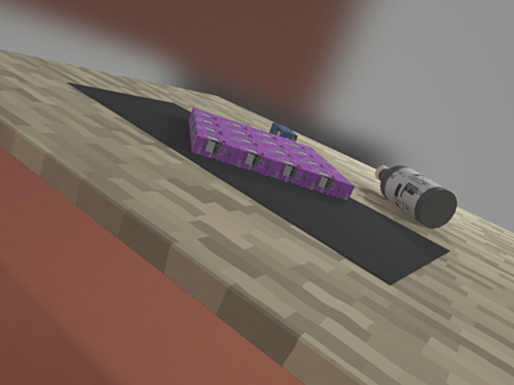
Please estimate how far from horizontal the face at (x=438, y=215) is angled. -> approx. 90°
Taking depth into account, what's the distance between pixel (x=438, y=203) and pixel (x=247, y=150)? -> approx. 13 inches
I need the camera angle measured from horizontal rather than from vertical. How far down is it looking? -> approx. 16°
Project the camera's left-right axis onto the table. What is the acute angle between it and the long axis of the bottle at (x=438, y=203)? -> approx. 74°
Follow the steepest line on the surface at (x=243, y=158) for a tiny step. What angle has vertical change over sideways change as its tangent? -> approx. 90°
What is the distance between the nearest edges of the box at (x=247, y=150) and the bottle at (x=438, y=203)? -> approx. 4 inches
